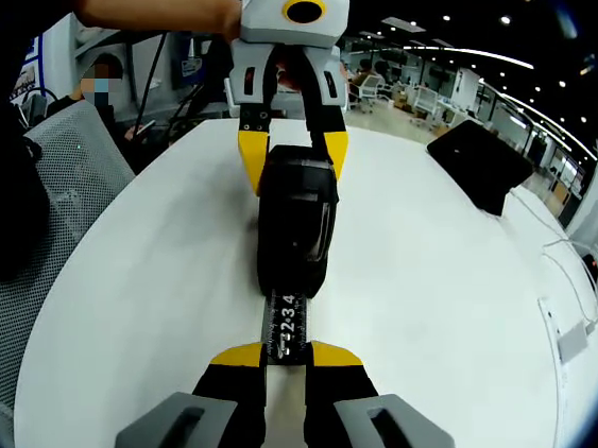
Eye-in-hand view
As the crow flies, the tape measure at [297, 228] to the spot at pixel [392, 362] is eleven centimetres.
Measured from the camera, the farther of the tape measure at [297, 228] and the spot at pixel [474, 241] is the spot at pixel [474, 241].
Of the spot at pixel [392, 362] and the spot at pixel [417, 168], the camera is farther from the spot at pixel [417, 168].
Measured from the camera, the blade at [287, 328] is twelve centimetres away.
Seen from the camera, the spot at pixel [140, 369] lies at a depth of ten centimetres.
The distance from the camera to the spot at pixel [135, 81] is one hundred twenty-six centimetres.
